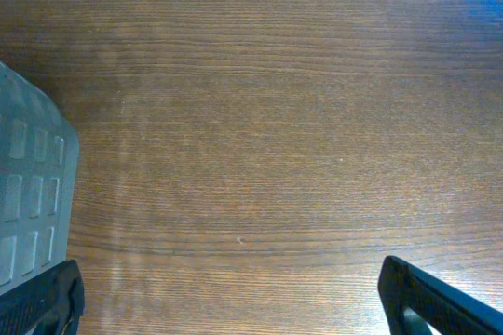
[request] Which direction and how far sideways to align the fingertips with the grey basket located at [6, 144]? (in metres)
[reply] 0.128 m left
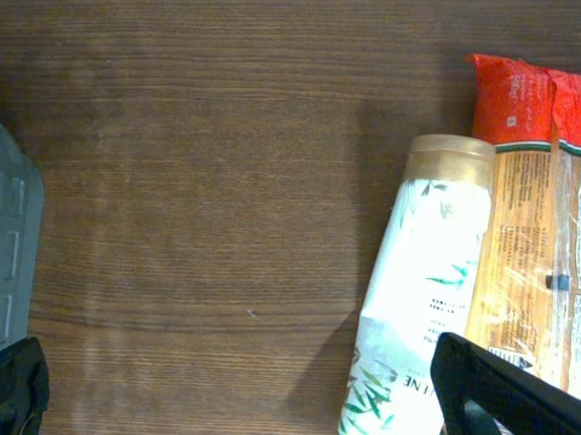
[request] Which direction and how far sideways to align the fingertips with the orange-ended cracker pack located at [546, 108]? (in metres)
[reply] 0.180 m right
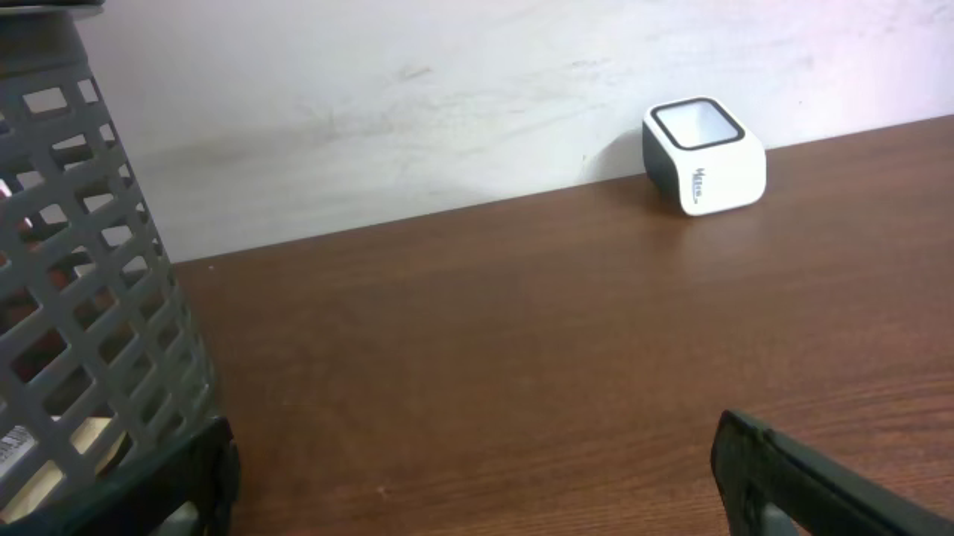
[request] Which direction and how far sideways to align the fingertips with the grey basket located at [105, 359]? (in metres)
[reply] 0.220 m left
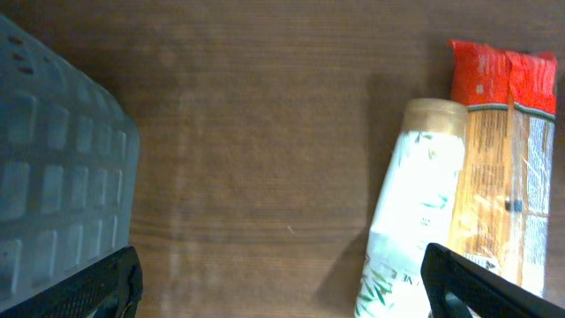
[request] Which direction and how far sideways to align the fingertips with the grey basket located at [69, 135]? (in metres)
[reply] 0.127 m left
